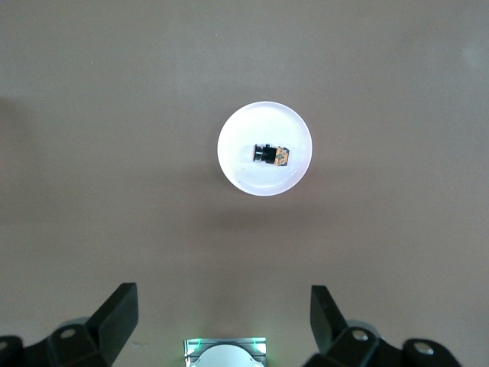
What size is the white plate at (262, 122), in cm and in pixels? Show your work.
Real size ~ 18.5 cm
Edge pixels: (217, 148), (311, 148)
Size in pixels = 311 - 217 = 94 px
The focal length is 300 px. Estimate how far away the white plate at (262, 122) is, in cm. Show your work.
Distance from the camera = focal length * real size / size in pixels = 300 * 18.5 / 94 = 59.0 cm
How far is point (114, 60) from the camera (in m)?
0.56
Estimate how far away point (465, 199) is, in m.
0.62
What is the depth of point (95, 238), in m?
0.64
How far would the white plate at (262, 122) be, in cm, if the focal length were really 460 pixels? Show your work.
Distance from the camera = focal length * real size / size in pixels = 460 * 18.5 / 94 = 90.5 cm
